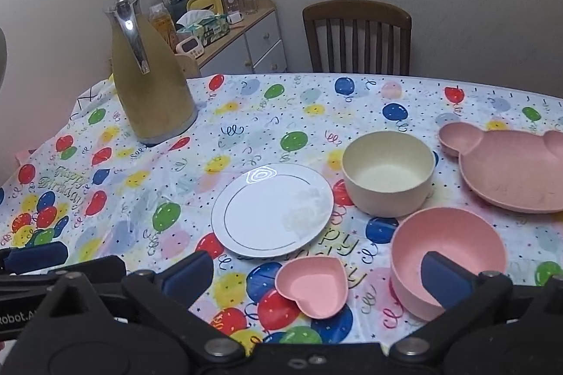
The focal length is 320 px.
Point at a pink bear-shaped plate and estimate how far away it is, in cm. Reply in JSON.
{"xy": [520, 167], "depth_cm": 40.0}
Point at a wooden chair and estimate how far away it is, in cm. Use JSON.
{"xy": [358, 39], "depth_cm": 120.3}
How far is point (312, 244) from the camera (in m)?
0.362
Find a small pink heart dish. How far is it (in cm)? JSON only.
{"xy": [312, 288], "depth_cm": 32.3}
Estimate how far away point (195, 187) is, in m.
0.460
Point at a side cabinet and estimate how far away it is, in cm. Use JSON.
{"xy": [234, 39], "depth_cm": 94.7}
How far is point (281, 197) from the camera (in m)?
0.421
